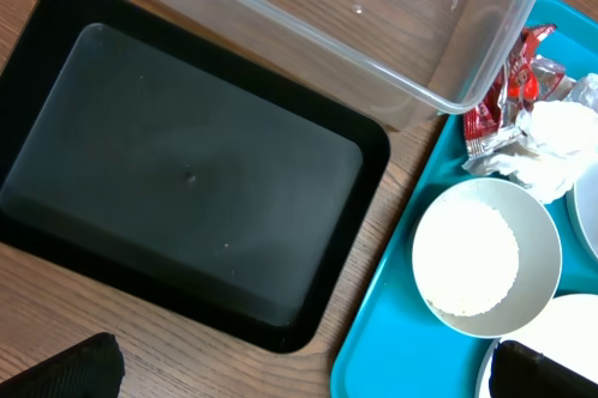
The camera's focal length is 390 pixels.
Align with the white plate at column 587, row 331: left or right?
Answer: right
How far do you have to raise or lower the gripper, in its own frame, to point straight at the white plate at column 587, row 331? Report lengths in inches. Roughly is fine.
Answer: down: 7 inches
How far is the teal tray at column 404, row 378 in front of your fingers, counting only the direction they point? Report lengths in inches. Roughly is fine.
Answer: about 6 inches
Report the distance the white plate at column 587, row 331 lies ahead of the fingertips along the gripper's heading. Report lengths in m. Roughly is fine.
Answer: about 0.19 meters
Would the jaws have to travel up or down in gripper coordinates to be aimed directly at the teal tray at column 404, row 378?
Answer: down
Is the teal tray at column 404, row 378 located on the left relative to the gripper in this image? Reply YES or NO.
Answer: NO
